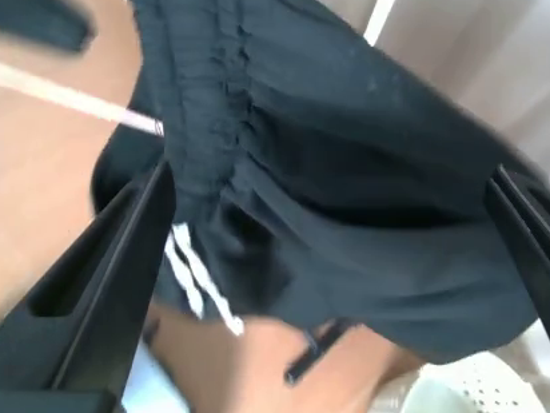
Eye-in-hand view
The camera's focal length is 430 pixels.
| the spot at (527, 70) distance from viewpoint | 0.617 meters |
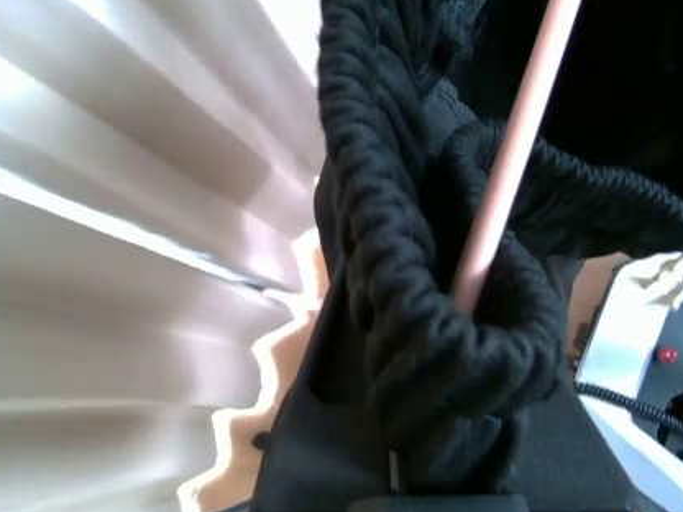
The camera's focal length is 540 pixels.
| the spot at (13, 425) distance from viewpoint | 0.729 meters |
